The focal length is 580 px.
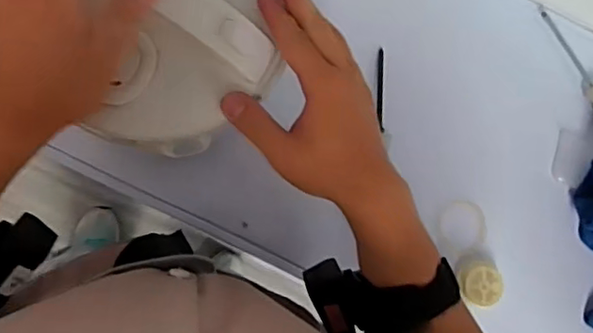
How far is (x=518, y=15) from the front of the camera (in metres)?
0.70

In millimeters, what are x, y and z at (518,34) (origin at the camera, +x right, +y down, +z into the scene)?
(256, -157, 694)

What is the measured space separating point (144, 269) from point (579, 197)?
50.5 centimetres

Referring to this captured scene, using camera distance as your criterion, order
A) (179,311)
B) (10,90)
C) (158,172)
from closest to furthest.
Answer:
(10,90), (179,311), (158,172)

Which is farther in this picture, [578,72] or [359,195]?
[578,72]

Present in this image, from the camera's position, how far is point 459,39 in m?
0.71

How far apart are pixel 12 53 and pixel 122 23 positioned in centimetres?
6.6

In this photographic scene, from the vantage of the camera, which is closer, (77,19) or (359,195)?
(77,19)

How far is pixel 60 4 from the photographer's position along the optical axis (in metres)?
0.33

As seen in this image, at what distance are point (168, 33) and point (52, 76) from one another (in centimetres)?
9.2

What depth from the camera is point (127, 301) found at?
36.3 centimetres

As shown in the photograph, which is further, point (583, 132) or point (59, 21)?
point (583, 132)

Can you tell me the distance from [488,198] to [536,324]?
0.14 meters

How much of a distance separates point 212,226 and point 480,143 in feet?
1.08

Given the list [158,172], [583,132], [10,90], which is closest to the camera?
[10,90]

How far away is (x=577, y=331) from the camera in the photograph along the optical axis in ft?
2.25

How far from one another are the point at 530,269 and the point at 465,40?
272 mm

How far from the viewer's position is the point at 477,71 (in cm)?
70.3

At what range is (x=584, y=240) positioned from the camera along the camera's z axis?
682mm

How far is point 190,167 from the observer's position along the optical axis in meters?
0.59

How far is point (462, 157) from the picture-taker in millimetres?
710

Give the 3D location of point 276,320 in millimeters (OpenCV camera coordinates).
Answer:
(-15, 100, 390)

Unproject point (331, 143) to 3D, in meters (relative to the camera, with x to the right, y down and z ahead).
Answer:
(0.023, -0.017, 0.402)
